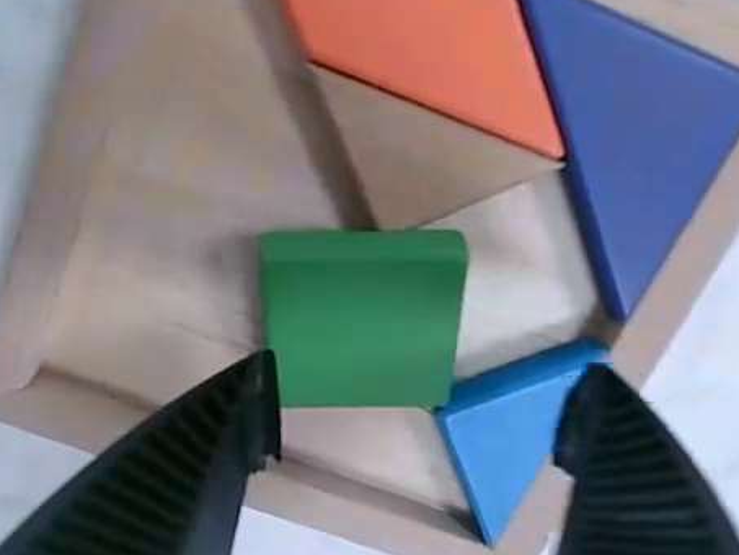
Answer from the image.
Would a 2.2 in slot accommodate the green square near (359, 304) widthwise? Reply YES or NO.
YES
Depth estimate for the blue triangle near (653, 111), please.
Around 13.0 cm
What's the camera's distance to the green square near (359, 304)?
Around 13.6 cm
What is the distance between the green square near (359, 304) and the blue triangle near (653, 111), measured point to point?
Around 6.2 cm
